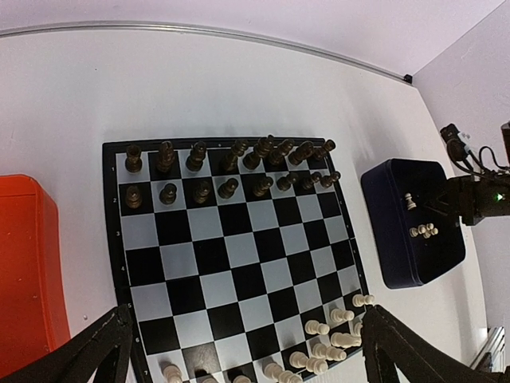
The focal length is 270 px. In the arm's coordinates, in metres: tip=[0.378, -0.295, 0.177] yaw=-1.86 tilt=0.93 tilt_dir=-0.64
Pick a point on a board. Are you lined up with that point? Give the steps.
Board: pixel (221, 279)
Spot straight below the gripper: (176, 308)
Offset right in the picture ≈ 0.042 m
Offset up in the picture ≈ 0.029 m
Picture right, in the arm's axes = (cos(yaw), sin(yaw)) = (cos(-1.86), sin(-1.86)) = (-0.285, -0.958)
Picture up, in the arm's axes = (-sin(yaw), cos(yaw)) = (0.958, -0.285)
Move = offset right · picture right + offset up · picture up = 0.042 · (-0.285, -0.958) + 0.029 · (0.958, -0.285) = (0.016, -0.049) m
Goal = tip + move = (0.378, -0.295) + (0.016, -0.049) = (0.394, -0.344) m
Distance to move = √(0.016² + (-0.049)²) = 0.052 m
Lined up (within 0.02 m)? 0.052 ≥ 0.02, so no
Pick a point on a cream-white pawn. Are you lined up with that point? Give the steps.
Cream-white pawn: pixel (314, 327)
Spot straight below the gripper: (176, 308)
Offset right in the picture ≈ 0.139 m
Offset up in the picture ≈ -0.022 m
Picture right, in the arm's axes = (cos(yaw), sin(yaw)) = (cos(-1.86), sin(-1.86)) = (-0.285, -0.958)
Picture up, in the arm's axes = (-sin(yaw), cos(yaw)) = (0.958, -0.285)
Move = offset right · picture right + offset up · picture up = 0.139 · (-0.285, -0.958) + (-0.022) · (0.958, -0.285) = (-0.061, -0.127) m
Goal = tip + move = (0.378, -0.295) + (-0.061, -0.127) = (0.317, -0.422) m
Distance to move = √((-0.061)² + (-0.127)²) = 0.141 m
Lined up (within 0.02 m)? 0.141 ≥ 0.02, so no
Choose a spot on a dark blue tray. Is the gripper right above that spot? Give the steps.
Dark blue tray: pixel (413, 262)
Spot straight below the gripper: (176, 308)
Offset right in the picture ≈ 0.276 m
Offset up in the picture ≈ 0.039 m
Picture right, in the arm's axes = (cos(yaw), sin(yaw)) = (cos(-1.86), sin(-1.86)) = (-0.285, -0.958)
Picture up, in the arm's axes = (-sin(yaw), cos(yaw)) = (0.958, -0.285)
Move = offset right · picture right + offset up · picture up = 0.276 · (-0.285, -0.958) + 0.039 · (0.958, -0.285) = (-0.041, -0.276) m
Goal = tip + move = (0.378, -0.295) + (-0.041, -0.276) = (0.337, -0.571) m
Distance to move = √((-0.041)² + (-0.276)²) = 0.279 m
Lined up (within 0.02 m)? 0.279 ≥ 0.02, so no
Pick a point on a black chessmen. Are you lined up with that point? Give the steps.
Black chessmen: pixel (195, 159)
Spot straight below the gripper: (176, 308)
Offset right in the picture ≈ 0.003 m
Offset up in the picture ≈ 0.137 m
Picture right, in the arm's axes = (cos(yaw), sin(yaw)) = (cos(-1.86), sin(-1.86)) = (-0.285, -0.958)
Picture up, in the arm's axes = (-sin(yaw), cos(yaw)) = (0.958, -0.285)
Move = offset right · picture right + offset up · picture up = 0.003 · (-0.285, -0.958) + 0.137 · (0.958, -0.285) = (0.130, -0.042) m
Goal = tip + move = (0.378, -0.295) + (0.130, -0.042) = (0.508, -0.337) m
Distance to move = √(0.130² + (-0.042)²) = 0.137 m
Lined up (within 0.02 m)? 0.137 ≥ 0.02, so no
